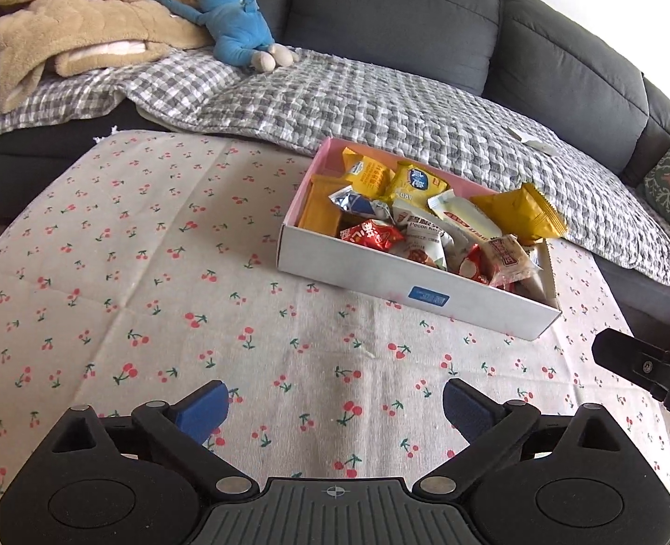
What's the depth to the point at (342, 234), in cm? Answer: 29.3
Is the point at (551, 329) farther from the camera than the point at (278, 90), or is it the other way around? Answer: point at (278, 90)
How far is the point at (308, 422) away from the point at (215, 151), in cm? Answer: 35.6
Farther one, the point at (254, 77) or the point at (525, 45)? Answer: point at (525, 45)
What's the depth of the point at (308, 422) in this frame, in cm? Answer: 20.4
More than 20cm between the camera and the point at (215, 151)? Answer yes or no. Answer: yes
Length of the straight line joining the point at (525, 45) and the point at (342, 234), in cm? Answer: 91.2
